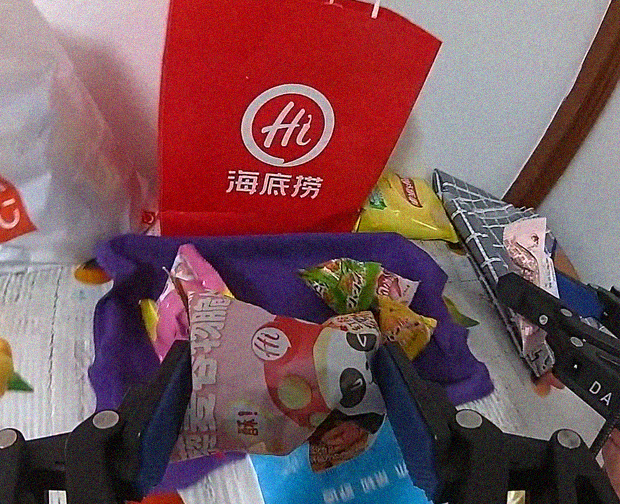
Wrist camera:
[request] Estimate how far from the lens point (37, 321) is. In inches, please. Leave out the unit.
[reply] 10.5
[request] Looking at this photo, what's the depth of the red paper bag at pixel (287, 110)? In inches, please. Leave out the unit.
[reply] 11.6
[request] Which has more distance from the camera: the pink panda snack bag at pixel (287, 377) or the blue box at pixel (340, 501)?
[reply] blue box
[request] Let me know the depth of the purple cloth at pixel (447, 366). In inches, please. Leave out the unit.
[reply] 13.6
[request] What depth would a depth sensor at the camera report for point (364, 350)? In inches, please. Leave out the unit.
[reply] 4.3
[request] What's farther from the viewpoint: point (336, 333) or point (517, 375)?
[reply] point (517, 375)
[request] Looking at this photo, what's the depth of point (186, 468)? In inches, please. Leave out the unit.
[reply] 8.2
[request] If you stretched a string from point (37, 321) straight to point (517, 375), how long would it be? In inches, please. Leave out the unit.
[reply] 21.0
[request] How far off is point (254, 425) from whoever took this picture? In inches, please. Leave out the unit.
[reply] 3.7
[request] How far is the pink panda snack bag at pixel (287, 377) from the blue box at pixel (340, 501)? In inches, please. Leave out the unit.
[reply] 6.4
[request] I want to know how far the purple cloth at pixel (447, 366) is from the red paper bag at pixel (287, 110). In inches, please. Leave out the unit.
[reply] 11.5
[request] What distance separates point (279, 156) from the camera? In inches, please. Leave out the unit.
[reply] 13.0
